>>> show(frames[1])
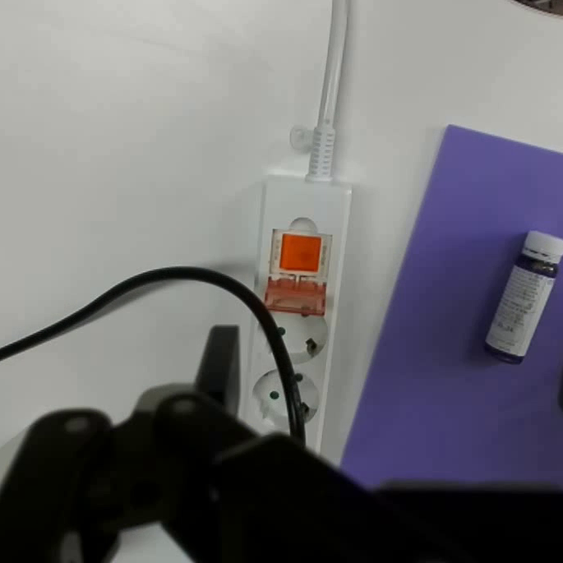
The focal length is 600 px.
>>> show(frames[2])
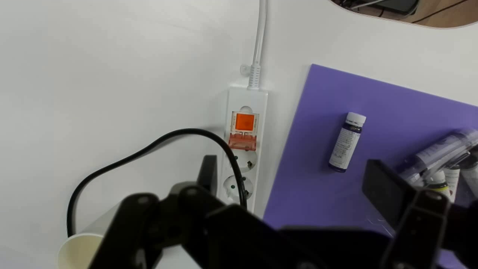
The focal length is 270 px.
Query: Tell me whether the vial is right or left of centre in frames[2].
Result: right
